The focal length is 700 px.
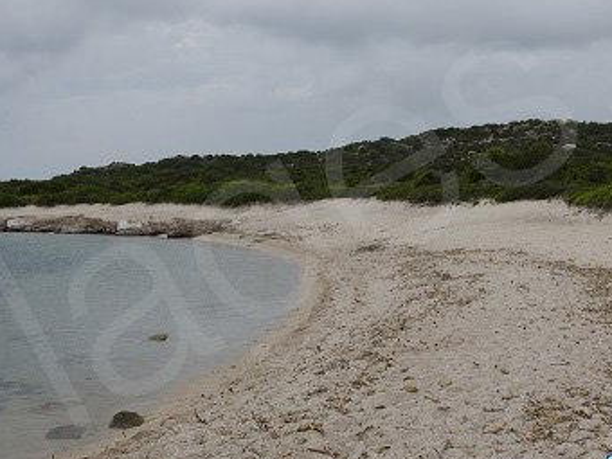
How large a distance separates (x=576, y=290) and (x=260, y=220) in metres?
32.7

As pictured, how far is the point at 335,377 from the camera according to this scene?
10233 millimetres

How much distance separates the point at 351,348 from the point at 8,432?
18.1 ft

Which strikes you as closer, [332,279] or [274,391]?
[274,391]

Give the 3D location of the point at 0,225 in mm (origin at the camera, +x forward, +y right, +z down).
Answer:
(55040, -23686, -300)

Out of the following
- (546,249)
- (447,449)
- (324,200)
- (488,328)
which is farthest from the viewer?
(324,200)

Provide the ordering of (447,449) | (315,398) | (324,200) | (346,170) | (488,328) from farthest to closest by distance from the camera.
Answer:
(346,170), (324,200), (488,328), (315,398), (447,449)

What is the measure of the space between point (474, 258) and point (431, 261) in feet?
4.69

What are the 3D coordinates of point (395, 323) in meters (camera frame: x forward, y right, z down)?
(13.51, 1.72, 1.80)

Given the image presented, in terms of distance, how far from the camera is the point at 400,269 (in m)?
22.2

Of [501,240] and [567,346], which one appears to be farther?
[501,240]

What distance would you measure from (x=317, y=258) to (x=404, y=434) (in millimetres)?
22588

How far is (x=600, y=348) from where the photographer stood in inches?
390

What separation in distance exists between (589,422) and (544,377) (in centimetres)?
152

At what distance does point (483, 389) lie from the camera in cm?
858

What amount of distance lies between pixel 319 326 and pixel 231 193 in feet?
128

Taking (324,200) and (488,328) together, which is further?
(324,200)

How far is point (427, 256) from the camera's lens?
23941mm

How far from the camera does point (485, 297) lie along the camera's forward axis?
14250 millimetres

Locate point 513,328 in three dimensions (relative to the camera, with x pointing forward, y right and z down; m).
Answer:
(11.45, 3.41, 1.62)

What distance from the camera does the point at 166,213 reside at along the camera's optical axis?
175ft

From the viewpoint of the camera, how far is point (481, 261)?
2034 cm

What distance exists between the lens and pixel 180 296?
74.0ft
